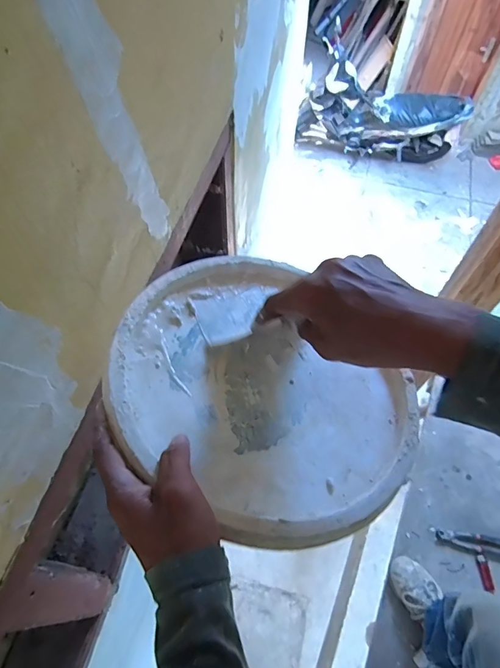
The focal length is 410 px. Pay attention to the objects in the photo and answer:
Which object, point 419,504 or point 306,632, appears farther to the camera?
point 306,632

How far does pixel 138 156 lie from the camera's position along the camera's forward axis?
1.365 feet

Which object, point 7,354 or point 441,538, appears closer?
point 7,354

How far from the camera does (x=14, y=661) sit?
543 mm

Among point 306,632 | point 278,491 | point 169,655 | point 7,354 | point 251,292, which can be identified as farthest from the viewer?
point 306,632

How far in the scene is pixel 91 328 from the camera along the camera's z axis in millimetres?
393

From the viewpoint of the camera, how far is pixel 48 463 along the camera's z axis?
36.7 cm

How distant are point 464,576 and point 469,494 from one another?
214mm

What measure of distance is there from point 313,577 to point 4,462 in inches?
97.07

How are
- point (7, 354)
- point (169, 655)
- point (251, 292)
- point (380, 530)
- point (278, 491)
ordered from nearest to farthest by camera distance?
point (169, 655) → point (7, 354) → point (278, 491) → point (251, 292) → point (380, 530)

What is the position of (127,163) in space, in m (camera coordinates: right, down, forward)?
(-0.118, -0.163, 0.395)

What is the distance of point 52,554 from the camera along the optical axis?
0.64m

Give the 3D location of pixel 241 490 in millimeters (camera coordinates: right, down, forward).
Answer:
(-7, 127, 336)

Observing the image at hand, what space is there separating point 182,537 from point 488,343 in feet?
0.77

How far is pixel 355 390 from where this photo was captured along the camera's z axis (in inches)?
16.52

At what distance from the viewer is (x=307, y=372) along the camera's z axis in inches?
16.37

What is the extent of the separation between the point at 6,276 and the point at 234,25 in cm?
55.0

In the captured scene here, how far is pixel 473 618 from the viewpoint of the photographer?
640mm

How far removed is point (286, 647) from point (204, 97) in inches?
97.71

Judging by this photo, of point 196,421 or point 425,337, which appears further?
point 196,421

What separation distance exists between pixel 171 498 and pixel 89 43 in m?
0.34

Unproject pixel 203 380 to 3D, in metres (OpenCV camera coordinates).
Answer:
(-0.044, 0.043, 0.386)

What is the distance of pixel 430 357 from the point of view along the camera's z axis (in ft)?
0.93
